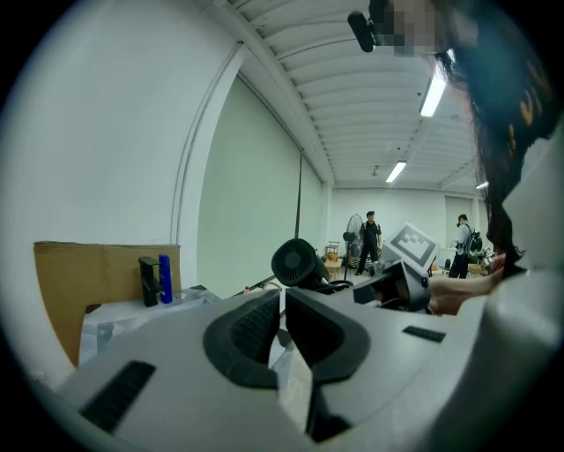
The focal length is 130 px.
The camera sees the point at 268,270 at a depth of 1.529 m.
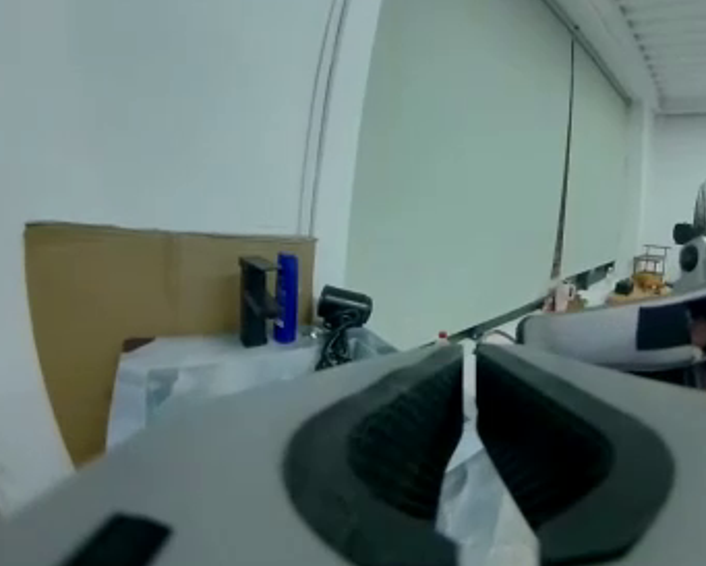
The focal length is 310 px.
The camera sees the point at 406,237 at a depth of 1.169 m.
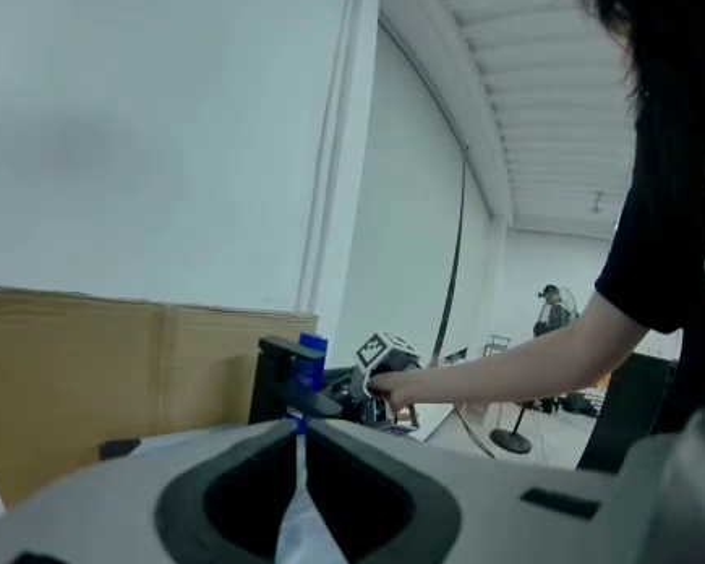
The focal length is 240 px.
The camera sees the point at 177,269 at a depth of 0.311 m.
